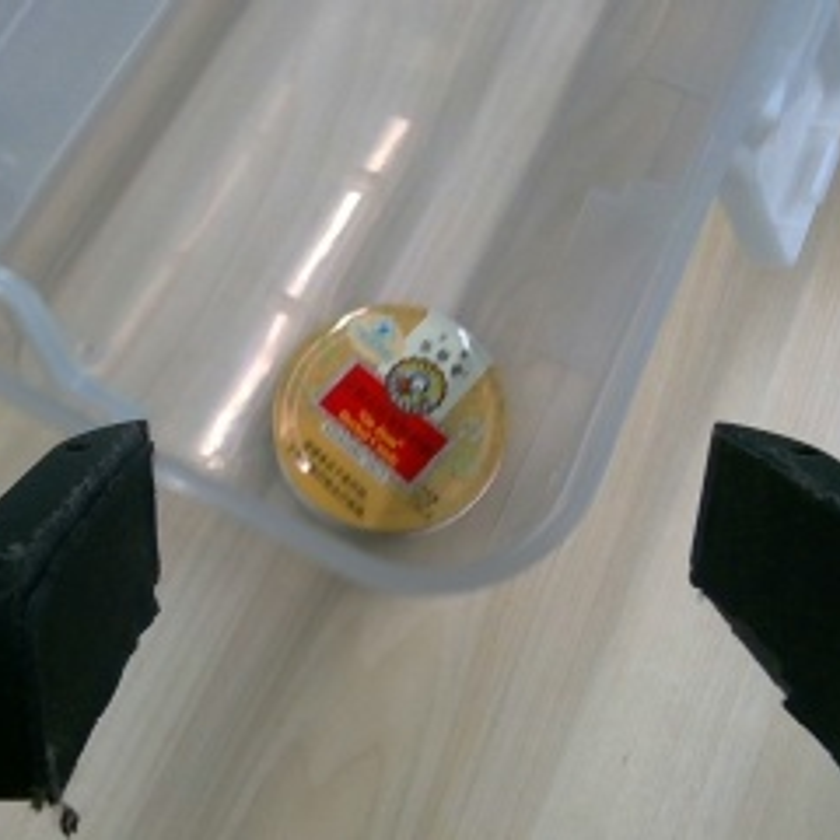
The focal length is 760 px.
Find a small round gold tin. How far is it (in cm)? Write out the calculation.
Location: (390, 418)
Edges: (274, 418), (505, 418)
Apparent size = 505 - 274 = 231 px
Physical size ≈ 6.8 cm
Distance = focal length × physical size / apparent size = 760 × 6.8 / 231 = 22.4 cm
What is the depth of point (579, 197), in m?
0.274
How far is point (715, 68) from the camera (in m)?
0.288
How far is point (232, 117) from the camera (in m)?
0.288
